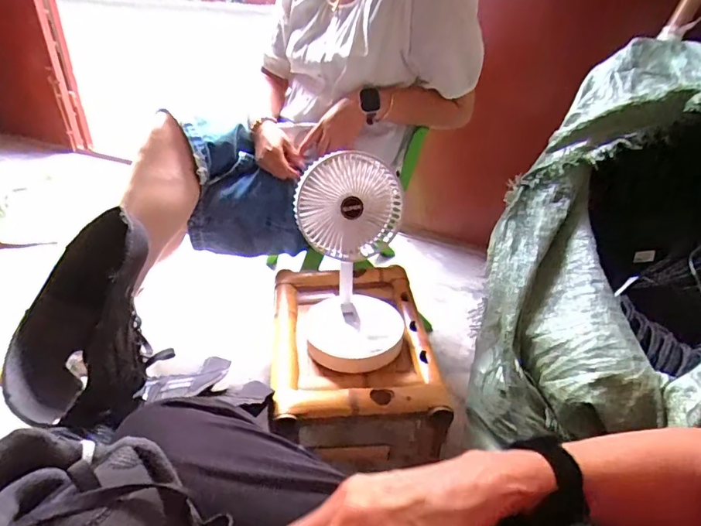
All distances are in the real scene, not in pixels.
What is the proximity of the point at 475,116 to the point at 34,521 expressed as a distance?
3.423ft

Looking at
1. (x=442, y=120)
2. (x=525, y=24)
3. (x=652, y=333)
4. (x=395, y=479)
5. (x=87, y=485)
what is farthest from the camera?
(x=442, y=120)

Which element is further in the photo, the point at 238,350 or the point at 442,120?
the point at 238,350

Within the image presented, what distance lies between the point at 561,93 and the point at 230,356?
1179mm

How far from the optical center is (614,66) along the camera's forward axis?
2.683 feet

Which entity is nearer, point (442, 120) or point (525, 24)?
point (525, 24)

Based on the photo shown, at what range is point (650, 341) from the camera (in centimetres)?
63.0

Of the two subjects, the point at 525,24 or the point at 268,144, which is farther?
the point at 268,144

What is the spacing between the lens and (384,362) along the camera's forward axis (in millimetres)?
795

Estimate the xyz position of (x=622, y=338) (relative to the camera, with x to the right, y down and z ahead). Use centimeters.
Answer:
(31.5, 8.7, 58.3)

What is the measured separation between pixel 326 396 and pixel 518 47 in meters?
0.66

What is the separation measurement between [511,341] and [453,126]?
62.4cm

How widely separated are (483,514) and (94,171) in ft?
6.60

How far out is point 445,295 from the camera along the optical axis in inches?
55.14

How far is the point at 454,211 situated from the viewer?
1.53 m

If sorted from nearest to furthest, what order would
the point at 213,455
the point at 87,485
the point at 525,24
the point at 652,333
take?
the point at 87,485 → the point at 213,455 → the point at 652,333 → the point at 525,24

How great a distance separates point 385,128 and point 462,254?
71.4 cm

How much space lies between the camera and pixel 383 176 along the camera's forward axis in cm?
80.6

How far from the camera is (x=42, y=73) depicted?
209.1 cm

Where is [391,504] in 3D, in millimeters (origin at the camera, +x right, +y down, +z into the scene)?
(24, 140, 291)

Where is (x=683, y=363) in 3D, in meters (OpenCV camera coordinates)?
(0.397, 0.120, 0.600)

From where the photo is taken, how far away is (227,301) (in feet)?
5.02

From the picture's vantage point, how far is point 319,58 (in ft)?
3.37
